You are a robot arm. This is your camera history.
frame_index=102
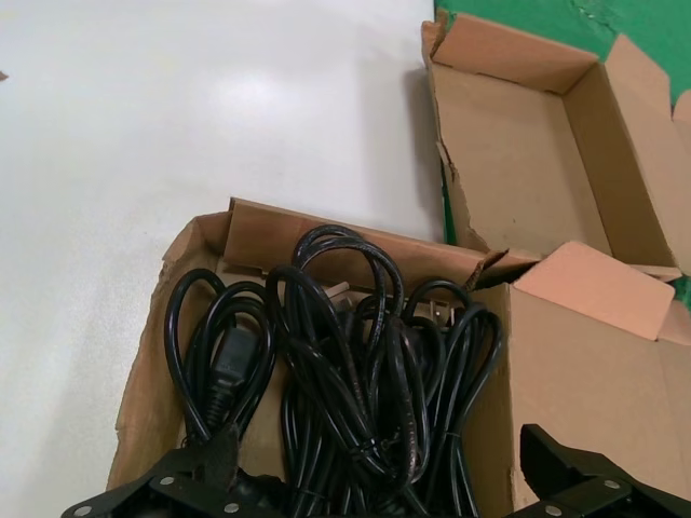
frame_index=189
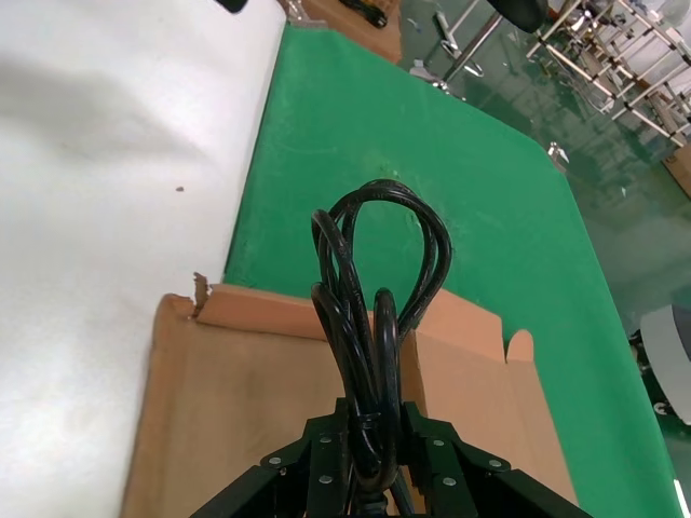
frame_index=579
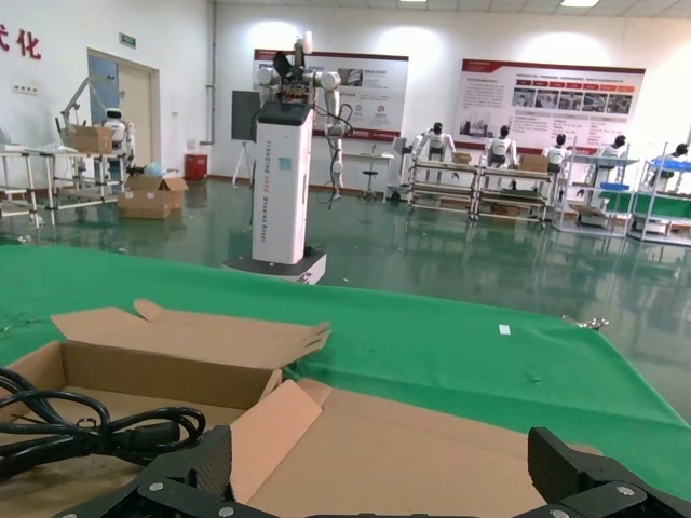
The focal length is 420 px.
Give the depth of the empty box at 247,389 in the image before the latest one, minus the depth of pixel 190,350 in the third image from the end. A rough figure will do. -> 77mm
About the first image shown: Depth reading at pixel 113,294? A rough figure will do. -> 270mm
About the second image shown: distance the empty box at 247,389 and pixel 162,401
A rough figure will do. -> 68mm
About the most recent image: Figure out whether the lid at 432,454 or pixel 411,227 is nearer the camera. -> the lid at 432,454
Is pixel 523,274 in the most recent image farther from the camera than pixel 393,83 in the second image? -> yes
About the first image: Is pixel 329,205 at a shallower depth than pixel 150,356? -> no
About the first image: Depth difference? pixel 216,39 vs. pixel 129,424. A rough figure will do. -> 181mm
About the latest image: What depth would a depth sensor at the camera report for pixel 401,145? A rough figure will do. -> 6269mm
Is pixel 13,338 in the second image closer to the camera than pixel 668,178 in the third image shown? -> yes
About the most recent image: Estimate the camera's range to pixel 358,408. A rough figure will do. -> 453mm
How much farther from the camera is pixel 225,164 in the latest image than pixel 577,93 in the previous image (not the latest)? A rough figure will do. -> 3149mm
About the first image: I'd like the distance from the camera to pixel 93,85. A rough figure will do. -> 325mm
